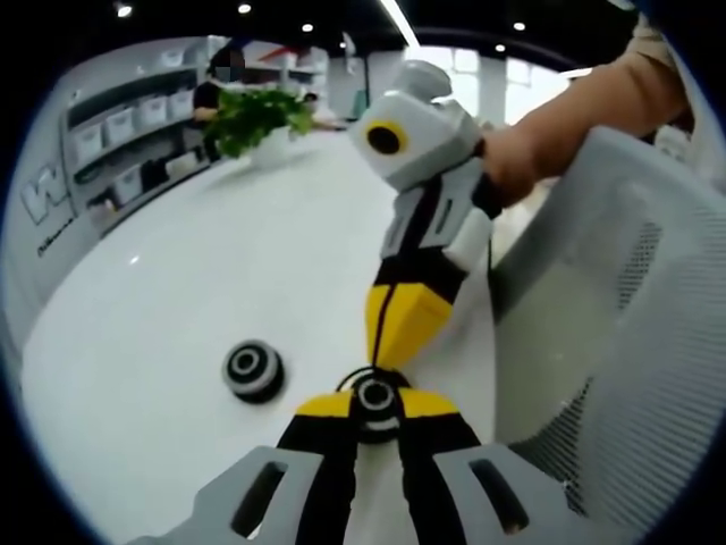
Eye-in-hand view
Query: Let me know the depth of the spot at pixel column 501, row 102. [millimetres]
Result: 3263 millimetres.
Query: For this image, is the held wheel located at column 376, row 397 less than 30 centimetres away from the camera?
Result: Yes.
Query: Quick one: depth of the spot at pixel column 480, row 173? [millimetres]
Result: 115 millimetres.
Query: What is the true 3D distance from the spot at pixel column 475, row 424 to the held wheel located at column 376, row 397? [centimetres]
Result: 6.7 centimetres.
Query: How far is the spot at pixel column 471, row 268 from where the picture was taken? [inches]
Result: 4.6 inches.
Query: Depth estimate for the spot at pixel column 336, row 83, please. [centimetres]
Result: 354.2 centimetres.
